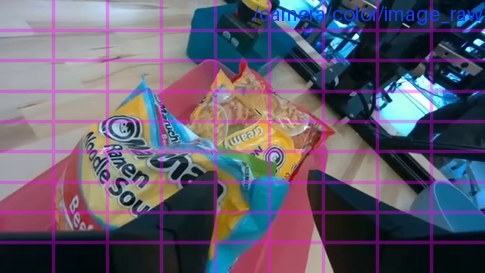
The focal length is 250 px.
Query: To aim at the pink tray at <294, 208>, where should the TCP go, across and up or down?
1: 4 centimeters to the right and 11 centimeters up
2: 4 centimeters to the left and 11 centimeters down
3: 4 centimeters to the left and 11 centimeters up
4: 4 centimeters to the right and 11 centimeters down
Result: 4
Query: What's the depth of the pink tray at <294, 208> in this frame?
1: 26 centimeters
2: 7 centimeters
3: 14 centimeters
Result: 1
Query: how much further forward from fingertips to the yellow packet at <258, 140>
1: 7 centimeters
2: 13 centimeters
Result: 2
